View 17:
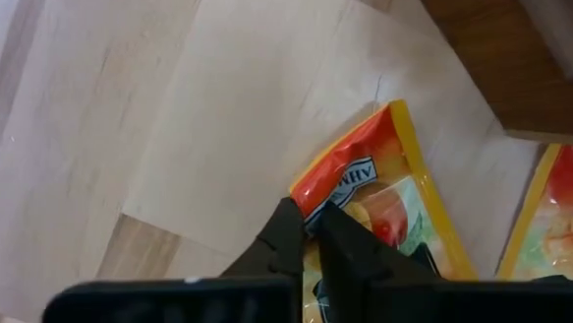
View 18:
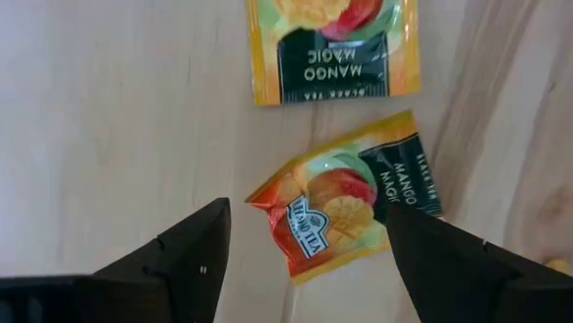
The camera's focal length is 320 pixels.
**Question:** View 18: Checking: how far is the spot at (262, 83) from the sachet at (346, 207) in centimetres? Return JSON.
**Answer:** {"result_cm": 6.4}

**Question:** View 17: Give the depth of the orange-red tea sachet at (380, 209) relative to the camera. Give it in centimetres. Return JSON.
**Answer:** {"result_cm": 9.5}

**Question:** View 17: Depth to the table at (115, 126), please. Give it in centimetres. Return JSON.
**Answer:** {"result_cm": 8.4}

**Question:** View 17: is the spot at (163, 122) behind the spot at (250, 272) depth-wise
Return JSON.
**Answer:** {"result": true}

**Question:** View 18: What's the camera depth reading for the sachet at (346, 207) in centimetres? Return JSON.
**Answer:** {"result_cm": 13.9}

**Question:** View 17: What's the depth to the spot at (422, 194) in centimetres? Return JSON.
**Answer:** {"result_cm": 9.4}

